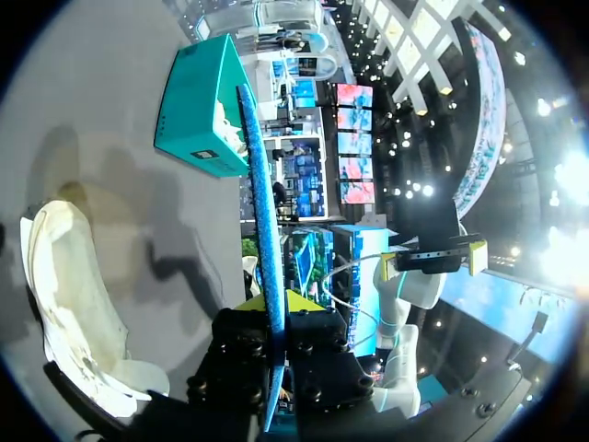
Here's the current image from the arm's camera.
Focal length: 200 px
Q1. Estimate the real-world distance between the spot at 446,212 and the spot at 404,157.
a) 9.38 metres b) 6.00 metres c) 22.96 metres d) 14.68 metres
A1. b) 6.00 metres

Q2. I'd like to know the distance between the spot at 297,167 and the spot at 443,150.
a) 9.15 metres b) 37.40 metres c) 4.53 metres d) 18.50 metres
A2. c) 4.53 metres

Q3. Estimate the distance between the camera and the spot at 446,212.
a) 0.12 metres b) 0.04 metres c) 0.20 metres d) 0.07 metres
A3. c) 0.20 metres

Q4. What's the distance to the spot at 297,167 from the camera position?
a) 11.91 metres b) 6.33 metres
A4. b) 6.33 metres

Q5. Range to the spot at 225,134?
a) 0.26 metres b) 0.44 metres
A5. b) 0.44 metres

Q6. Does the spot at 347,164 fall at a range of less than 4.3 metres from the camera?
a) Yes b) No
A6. b) No

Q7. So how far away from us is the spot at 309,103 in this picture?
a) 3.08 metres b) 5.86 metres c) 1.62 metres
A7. b) 5.86 metres

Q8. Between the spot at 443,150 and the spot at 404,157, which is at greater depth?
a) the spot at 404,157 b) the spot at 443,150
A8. a) the spot at 404,157

